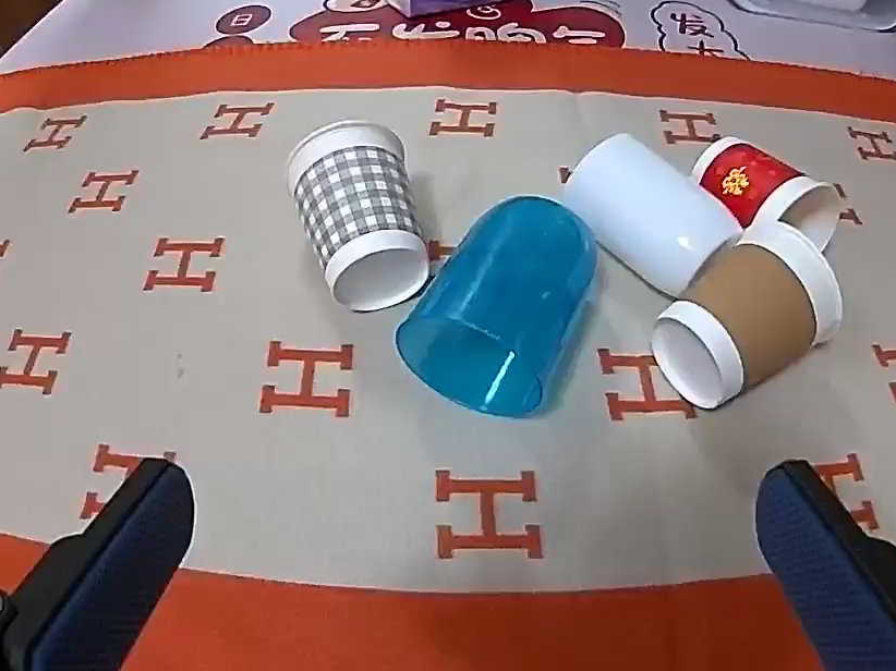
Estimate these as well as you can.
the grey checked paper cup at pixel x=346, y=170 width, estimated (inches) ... 2.3
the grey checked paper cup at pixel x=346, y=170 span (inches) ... 4.1
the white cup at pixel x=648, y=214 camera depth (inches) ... 13.9
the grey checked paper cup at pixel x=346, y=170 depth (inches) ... 13.6
